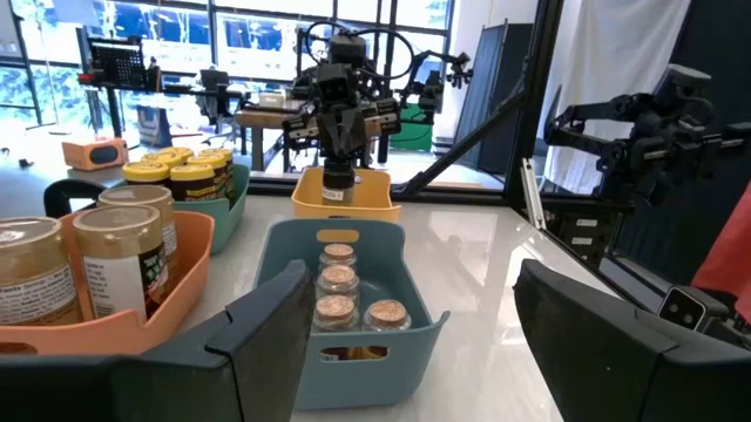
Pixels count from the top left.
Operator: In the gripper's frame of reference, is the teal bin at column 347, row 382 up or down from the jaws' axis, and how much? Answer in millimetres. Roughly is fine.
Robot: 152 millimetres down
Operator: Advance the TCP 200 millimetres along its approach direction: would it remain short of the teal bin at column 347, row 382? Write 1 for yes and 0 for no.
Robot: 0
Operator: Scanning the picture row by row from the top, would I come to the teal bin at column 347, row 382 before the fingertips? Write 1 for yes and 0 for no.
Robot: 0
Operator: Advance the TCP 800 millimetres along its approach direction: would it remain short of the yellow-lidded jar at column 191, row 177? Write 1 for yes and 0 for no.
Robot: 0
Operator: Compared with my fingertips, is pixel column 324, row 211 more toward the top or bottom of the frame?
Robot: top
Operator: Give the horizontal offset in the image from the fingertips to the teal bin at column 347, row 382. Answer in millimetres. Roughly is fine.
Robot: 33 millimetres left
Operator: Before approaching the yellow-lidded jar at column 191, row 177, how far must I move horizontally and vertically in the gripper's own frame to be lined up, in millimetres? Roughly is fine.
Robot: 237 millimetres left and 58 millimetres down
